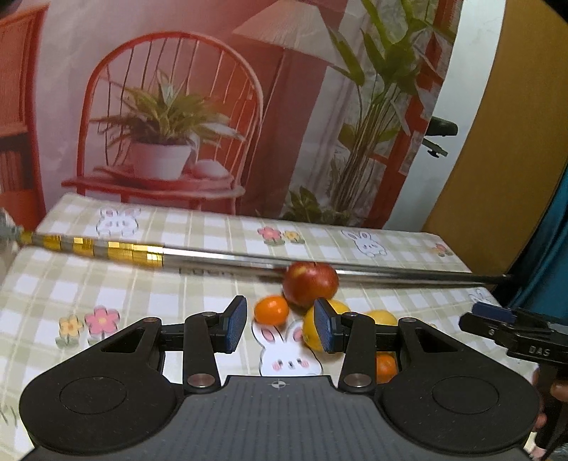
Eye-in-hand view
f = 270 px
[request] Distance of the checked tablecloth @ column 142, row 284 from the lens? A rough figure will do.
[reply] About 292 mm from the camera.
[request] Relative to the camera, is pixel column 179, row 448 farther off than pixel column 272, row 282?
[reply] no
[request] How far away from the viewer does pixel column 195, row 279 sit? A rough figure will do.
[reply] I'd estimate 327 mm.
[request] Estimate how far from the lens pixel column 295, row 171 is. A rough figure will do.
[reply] Looks like 664 mm.
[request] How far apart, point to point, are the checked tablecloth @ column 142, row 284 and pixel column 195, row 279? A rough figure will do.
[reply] I'd say 69 mm.
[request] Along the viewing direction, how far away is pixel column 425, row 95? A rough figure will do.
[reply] 607 mm from the camera.
